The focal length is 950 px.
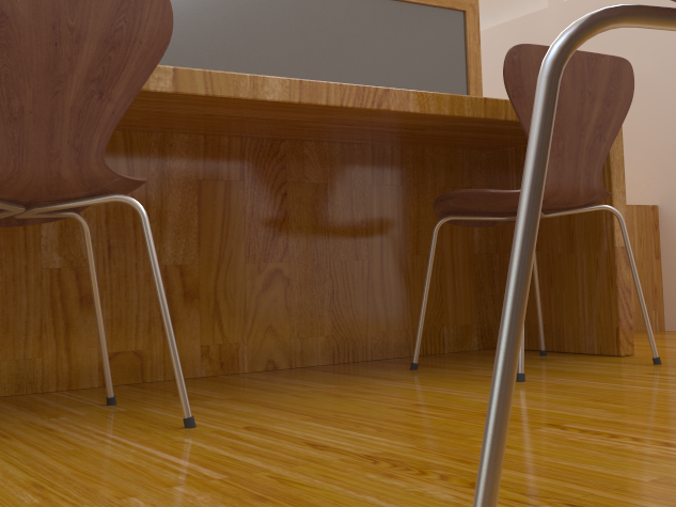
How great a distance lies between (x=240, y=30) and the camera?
91.6 inches

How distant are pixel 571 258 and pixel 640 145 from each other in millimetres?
947

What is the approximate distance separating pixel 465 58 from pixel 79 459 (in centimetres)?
181

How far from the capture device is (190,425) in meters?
1.46

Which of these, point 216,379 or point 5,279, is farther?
point 216,379

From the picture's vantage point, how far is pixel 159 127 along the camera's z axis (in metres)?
2.08

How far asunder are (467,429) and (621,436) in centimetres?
21

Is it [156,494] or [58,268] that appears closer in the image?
[156,494]

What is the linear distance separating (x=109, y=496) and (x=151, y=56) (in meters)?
0.72

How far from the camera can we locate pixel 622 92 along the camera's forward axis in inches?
81.6

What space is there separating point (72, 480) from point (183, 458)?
0.50ft

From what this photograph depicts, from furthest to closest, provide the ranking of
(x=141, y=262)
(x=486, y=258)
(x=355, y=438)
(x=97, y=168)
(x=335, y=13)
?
1. (x=486, y=258)
2. (x=335, y=13)
3. (x=141, y=262)
4. (x=97, y=168)
5. (x=355, y=438)

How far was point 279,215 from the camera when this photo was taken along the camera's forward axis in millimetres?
2312

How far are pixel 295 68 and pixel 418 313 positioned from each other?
717mm

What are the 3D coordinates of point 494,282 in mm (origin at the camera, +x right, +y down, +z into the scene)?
(444, 81, 2665)

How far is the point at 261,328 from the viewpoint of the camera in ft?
7.47

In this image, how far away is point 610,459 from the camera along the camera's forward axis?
1.10 m

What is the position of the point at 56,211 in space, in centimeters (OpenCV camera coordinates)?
(-48, -7, 165)

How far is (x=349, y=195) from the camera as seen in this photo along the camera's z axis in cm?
242

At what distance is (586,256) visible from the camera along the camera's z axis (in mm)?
2365

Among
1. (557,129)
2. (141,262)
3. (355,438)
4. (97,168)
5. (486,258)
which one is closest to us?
(355,438)

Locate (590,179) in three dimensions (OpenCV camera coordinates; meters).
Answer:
(0.55, -0.16, 2.05)
